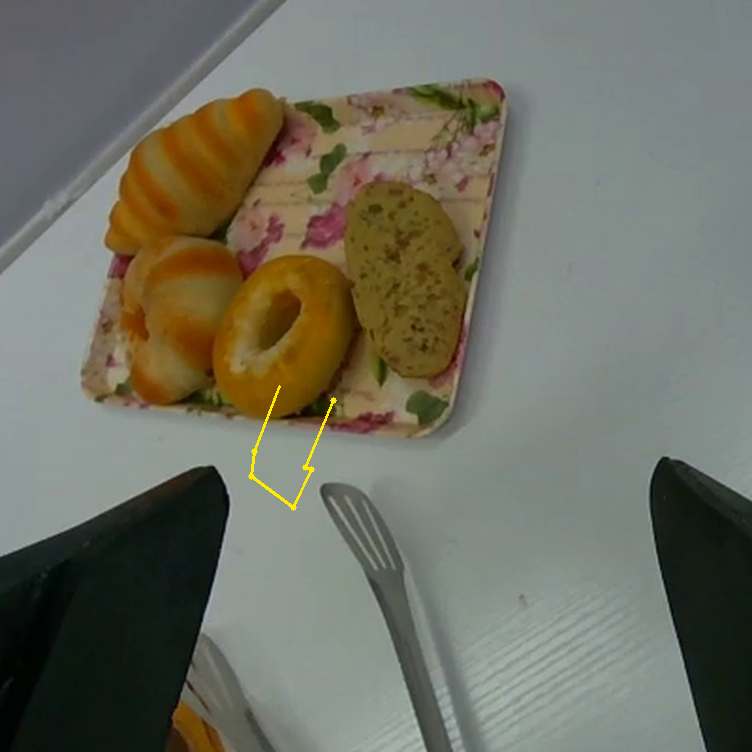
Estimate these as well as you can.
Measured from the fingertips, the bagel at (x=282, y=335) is 30.6 cm away.
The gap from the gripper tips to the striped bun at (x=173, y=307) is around 34.0 cm.
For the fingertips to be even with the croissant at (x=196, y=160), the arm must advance 33.1 cm.
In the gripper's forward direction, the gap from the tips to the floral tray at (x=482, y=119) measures 31.3 cm.
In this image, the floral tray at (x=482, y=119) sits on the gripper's right.
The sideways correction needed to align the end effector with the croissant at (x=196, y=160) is 16.2 cm left.
